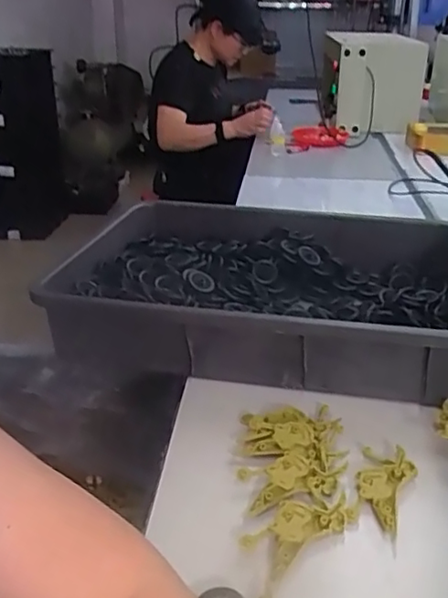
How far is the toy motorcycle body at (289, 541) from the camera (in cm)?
48.6
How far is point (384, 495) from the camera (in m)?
0.525
